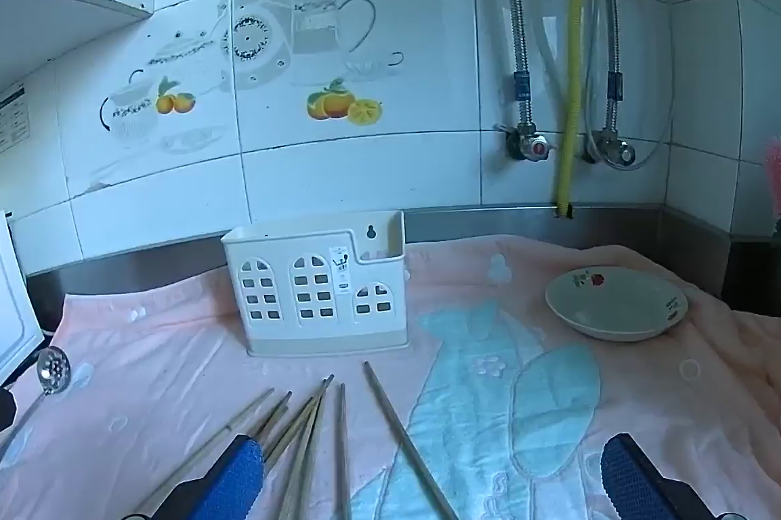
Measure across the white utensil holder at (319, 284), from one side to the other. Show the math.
True size ≈ 15.8 cm
Opposite edges: (311, 217), (325, 354)
Size in the image = √((325 − 311)² + (354 − 217)²) = 138 px
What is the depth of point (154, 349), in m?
0.472
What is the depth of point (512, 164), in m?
0.557
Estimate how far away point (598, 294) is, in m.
0.536
